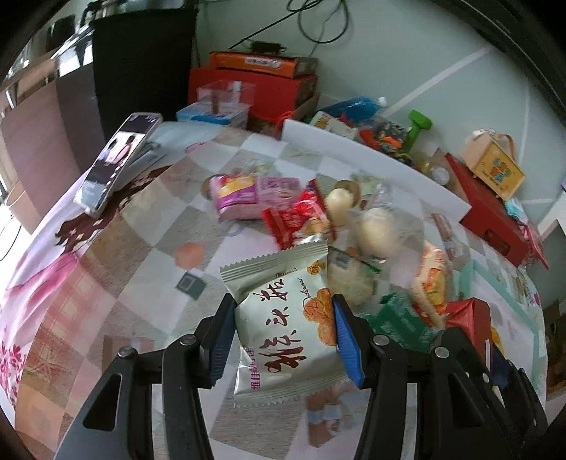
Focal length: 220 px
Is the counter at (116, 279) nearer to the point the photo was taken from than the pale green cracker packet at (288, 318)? no
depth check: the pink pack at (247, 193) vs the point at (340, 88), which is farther The point at (340, 88) is further away.
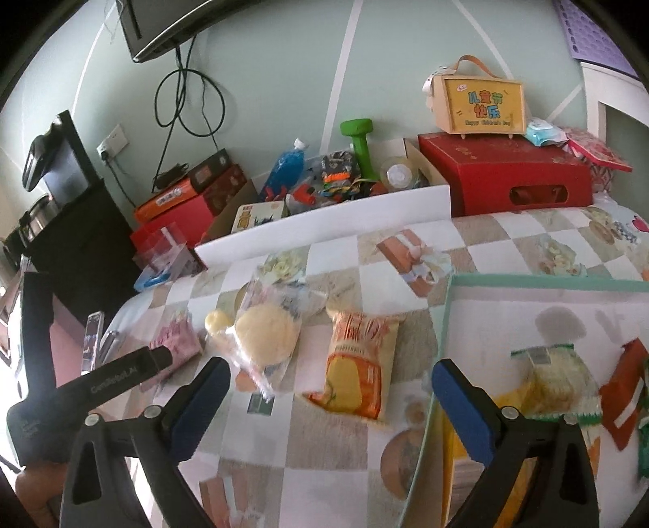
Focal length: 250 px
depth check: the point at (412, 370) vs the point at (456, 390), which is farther The point at (412, 370) is further away.
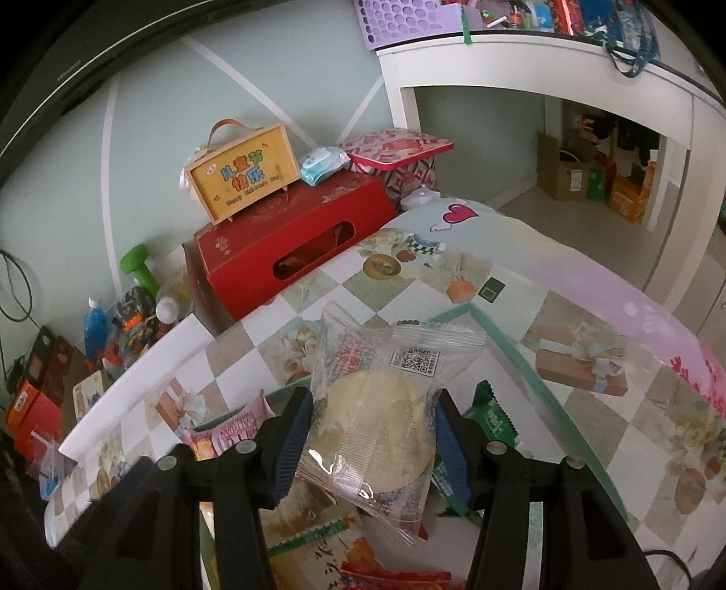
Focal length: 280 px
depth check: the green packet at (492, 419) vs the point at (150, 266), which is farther The point at (150, 266) is further away.
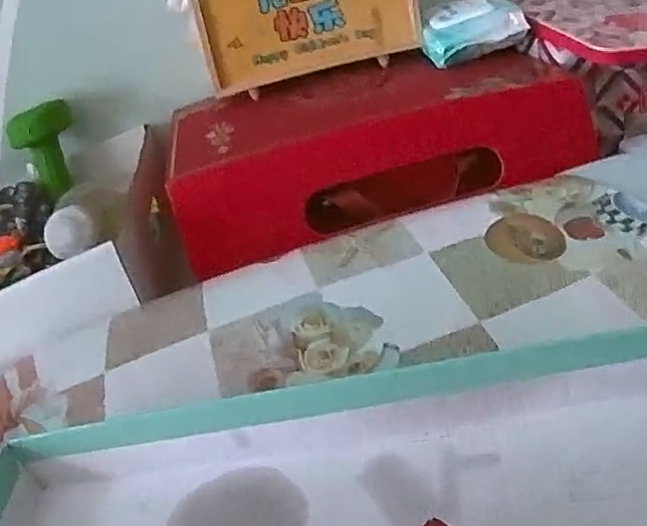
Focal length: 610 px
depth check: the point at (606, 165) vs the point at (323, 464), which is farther The point at (606, 165) is further away.
